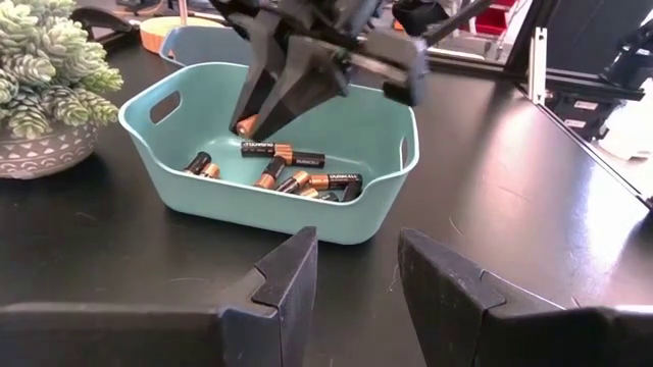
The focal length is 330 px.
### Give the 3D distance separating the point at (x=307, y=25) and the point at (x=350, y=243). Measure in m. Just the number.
0.161

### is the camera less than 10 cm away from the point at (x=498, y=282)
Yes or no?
Yes.

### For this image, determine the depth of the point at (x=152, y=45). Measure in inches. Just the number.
24.7

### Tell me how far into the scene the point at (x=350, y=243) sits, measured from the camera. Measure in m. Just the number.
0.266

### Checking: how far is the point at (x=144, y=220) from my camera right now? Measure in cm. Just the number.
28.8

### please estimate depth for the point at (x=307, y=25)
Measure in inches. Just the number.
8.3

